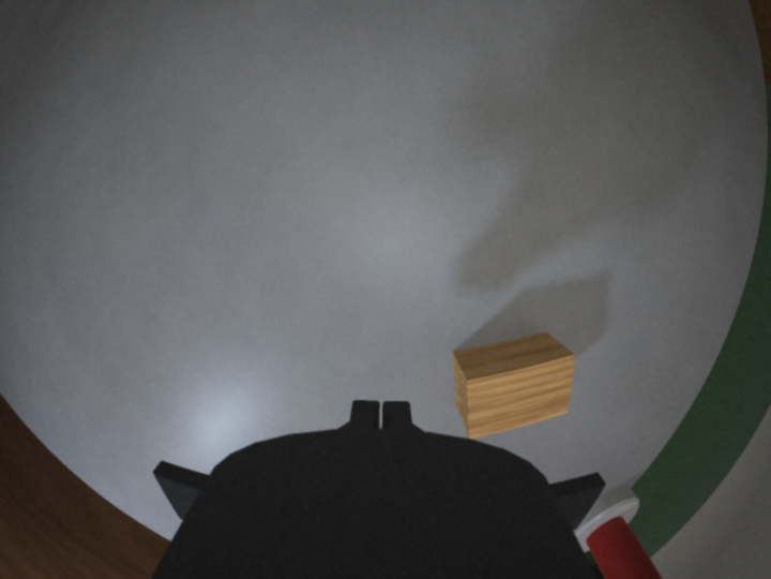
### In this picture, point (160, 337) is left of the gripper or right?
left

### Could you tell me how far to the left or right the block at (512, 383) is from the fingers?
right: 5.6 cm

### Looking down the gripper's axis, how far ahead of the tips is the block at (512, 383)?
approx. 1.3 cm

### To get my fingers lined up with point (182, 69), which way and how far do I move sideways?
left: 10.7 cm

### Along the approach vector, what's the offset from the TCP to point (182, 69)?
approx. 4.0 cm

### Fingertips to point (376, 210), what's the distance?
approx. 8.5 cm

